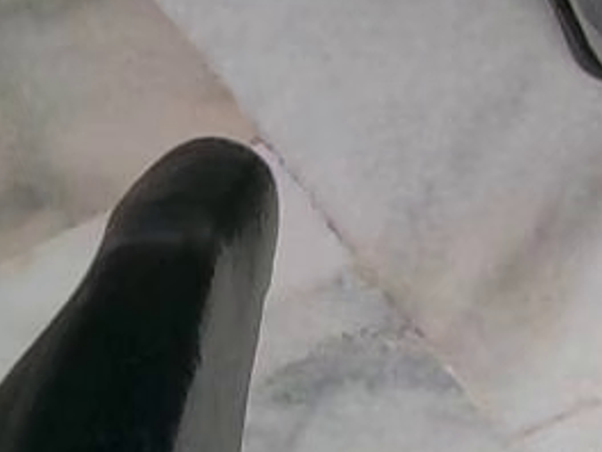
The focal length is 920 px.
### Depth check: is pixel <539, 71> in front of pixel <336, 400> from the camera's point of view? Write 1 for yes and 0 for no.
1

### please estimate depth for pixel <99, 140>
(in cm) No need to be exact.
62 cm

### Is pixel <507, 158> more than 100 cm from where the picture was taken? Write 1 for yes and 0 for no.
0

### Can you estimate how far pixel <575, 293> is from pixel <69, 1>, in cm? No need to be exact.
39 cm

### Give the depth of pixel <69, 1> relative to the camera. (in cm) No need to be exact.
59 cm

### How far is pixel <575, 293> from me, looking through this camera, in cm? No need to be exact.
62 cm

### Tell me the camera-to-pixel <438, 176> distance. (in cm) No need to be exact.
60 cm

